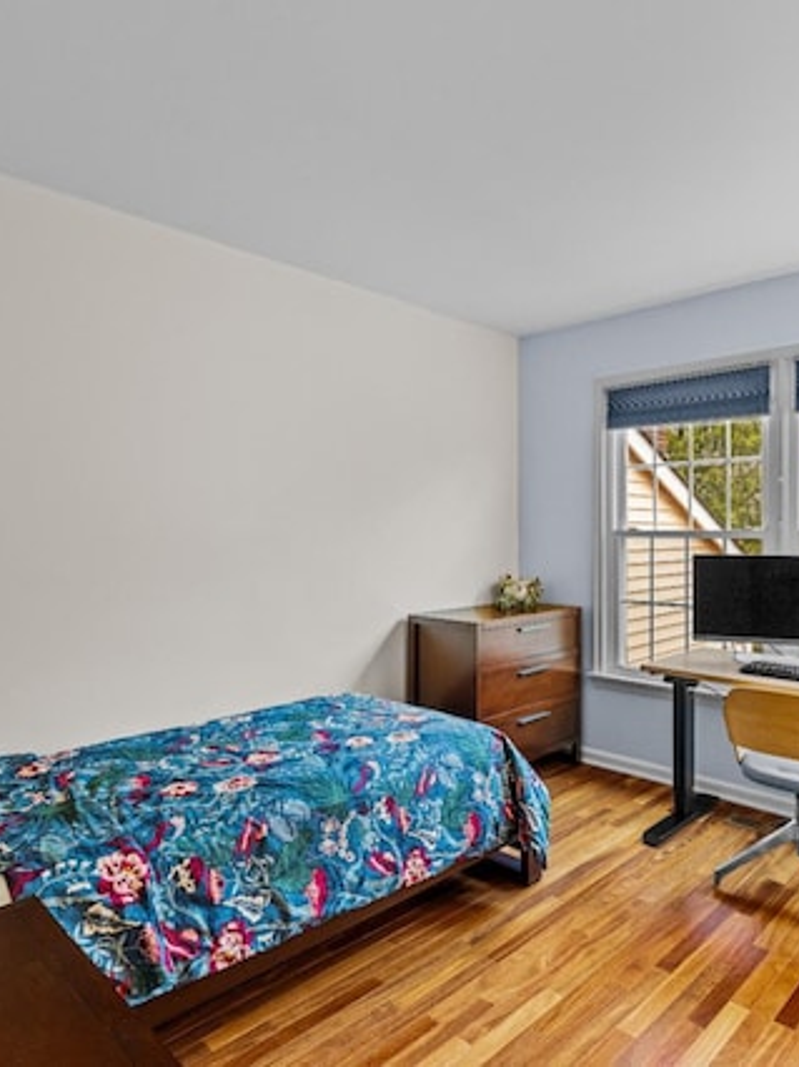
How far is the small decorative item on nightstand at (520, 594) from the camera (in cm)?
421.5
